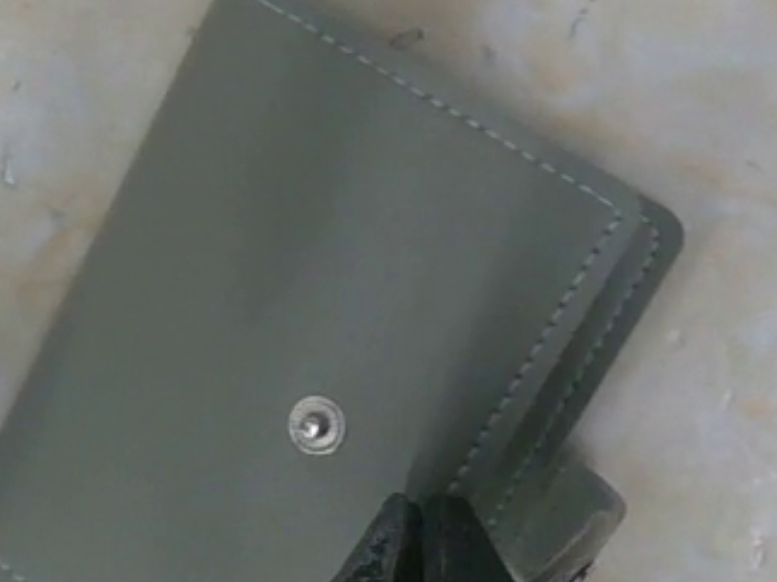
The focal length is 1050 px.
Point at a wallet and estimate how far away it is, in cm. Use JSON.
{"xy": [375, 271], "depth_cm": 15.3}
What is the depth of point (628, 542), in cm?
17.3
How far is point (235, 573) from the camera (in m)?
0.16
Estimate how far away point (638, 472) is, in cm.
17.1
